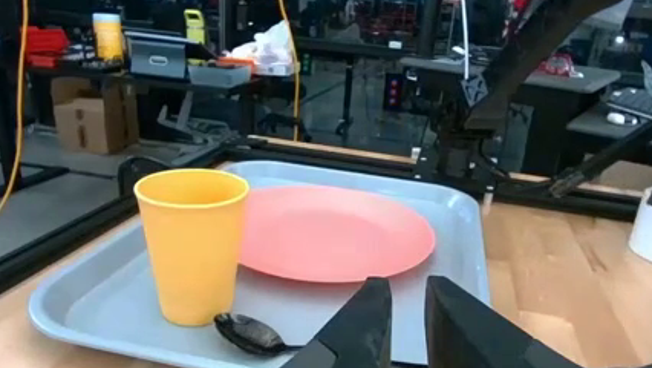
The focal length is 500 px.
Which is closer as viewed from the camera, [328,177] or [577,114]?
[328,177]

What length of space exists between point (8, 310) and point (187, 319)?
0.461 feet

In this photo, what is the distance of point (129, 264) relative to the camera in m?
0.473

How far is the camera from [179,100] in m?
3.186

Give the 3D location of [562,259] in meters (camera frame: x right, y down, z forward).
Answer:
(0.277, 0.088, 0.556)

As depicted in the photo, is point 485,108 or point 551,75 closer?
point 485,108

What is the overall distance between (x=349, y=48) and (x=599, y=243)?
9.385 feet

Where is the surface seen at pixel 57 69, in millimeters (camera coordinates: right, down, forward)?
(-1156, -489, 2245)

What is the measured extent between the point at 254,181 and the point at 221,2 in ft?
10.604

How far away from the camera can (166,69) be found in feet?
6.888

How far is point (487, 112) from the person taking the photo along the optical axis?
2.175 ft

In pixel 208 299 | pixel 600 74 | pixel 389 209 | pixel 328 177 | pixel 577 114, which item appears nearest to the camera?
pixel 208 299

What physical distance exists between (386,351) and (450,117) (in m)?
0.655

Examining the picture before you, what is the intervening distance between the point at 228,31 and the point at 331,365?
12.577ft

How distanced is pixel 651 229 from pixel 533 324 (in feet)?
0.851

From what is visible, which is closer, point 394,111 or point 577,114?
point 577,114

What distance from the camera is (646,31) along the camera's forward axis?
3.189 meters

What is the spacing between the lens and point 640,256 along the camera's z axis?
22.78 inches

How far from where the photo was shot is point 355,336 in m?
0.073

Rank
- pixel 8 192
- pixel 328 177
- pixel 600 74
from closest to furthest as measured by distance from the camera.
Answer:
pixel 328 177
pixel 600 74
pixel 8 192

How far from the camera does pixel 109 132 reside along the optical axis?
3147 millimetres

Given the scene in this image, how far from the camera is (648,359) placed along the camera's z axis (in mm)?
388

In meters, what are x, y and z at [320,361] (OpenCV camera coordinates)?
(-0.001, 0.024, 0.066)
